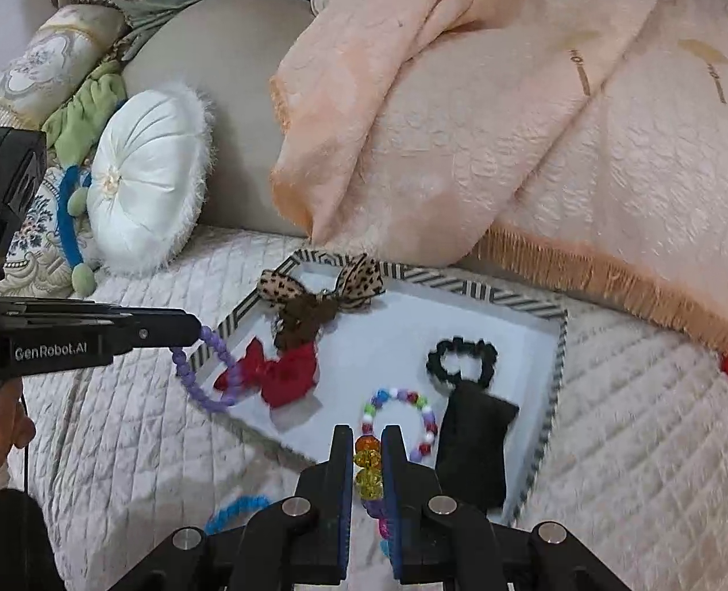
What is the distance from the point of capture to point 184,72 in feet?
1.708

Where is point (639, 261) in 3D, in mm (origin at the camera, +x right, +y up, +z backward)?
(290, 48, -291)

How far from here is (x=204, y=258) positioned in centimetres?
57.7

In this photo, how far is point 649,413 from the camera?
0.786 feet

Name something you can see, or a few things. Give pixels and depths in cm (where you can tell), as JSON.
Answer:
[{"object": "red bow", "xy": [287, 371], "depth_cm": 31.9}, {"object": "white round cushion", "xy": [149, 176], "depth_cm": 49.5}, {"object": "striped-rim white tray", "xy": [557, 377], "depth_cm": 25.7}, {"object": "multicolour bead bracelet", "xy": [402, 417]}, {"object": "blue bead bracelet", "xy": [235, 512]}, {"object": "purple bead bracelet", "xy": [207, 371]}]

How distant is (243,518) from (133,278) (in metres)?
0.541

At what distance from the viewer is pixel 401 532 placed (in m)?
0.067

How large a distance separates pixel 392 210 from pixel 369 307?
0.129 meters

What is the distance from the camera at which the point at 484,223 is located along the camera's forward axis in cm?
35.8

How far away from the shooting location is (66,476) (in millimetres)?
257

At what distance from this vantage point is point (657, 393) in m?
0.253

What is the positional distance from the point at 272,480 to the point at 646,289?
1.392ft

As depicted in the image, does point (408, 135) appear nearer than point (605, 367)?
No

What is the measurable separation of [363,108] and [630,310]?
1.268 feet

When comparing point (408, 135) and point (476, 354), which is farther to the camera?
point (408, 135)

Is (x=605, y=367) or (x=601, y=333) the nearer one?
(x=605, y=367)

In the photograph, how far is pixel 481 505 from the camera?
0.196m

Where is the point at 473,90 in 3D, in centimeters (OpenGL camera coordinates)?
(11.6, 22.6, -32.5)
